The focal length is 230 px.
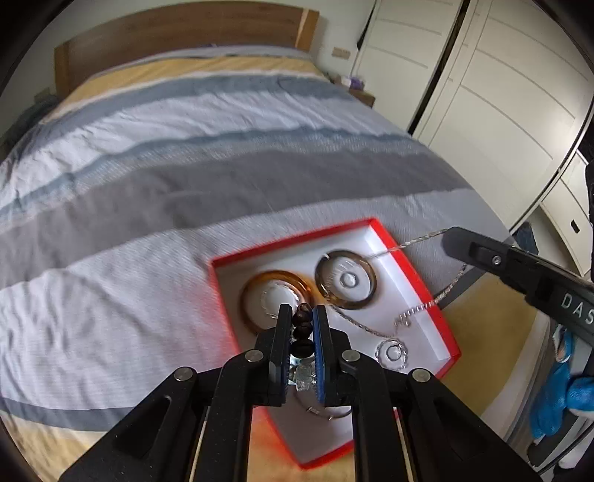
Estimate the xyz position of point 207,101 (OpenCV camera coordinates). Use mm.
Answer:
(-270, -429, 506)

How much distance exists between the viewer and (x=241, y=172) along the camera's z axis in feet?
1.08

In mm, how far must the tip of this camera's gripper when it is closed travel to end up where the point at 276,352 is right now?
52

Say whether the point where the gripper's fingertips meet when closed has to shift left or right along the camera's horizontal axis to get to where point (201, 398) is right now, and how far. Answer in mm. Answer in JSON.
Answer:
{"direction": "left", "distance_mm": 34}

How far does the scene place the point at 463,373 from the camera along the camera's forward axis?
20.7 centimetres

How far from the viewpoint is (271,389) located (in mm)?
68

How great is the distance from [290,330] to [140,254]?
0.701 ft

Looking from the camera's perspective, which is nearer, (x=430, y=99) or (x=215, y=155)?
(x=215, y=155)

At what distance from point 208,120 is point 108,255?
0.39m

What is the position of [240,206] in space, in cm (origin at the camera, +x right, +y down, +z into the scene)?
(-8.0, -6.0, 28.6)

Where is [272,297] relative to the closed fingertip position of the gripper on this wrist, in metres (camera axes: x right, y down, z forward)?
(-0.030, 0.011, 0.097)

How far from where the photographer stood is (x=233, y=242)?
25.1cm

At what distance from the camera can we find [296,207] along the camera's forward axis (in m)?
0.30

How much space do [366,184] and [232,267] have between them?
27.3cm

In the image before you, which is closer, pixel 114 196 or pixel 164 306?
pixel 164 306

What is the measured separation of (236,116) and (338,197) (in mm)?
343

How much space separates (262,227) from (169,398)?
0.23 meters

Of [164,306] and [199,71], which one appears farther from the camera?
[199,71]

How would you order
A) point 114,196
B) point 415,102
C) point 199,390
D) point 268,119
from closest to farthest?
point 199,390
point 114,196
point 268,119
point 415,102

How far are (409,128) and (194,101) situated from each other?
1.36 m

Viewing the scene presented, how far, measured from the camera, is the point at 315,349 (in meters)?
0.09

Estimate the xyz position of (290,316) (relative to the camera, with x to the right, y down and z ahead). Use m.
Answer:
(-0.006, 0.030, 0.105)

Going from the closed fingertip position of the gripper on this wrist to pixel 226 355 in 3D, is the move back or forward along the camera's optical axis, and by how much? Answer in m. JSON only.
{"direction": "forward", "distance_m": 0.052}

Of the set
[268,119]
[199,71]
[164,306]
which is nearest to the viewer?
[164,306]

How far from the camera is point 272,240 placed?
26.4 cm

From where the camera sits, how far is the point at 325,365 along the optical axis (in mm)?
73

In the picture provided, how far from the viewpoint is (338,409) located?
17.5cm
